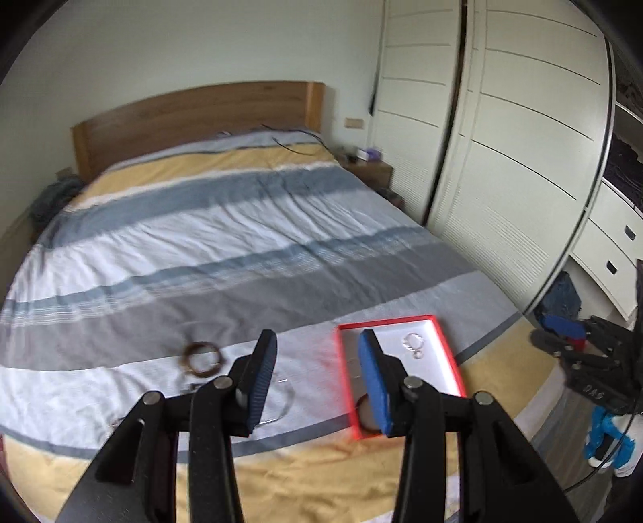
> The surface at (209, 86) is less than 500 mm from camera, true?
No.
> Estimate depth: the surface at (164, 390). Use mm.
331 mm.
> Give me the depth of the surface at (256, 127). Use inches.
57.5 in.
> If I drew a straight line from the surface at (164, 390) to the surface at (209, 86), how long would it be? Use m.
1.673 m.
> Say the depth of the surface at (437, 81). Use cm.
106.3 cm.
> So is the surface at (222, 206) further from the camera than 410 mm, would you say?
Yes.
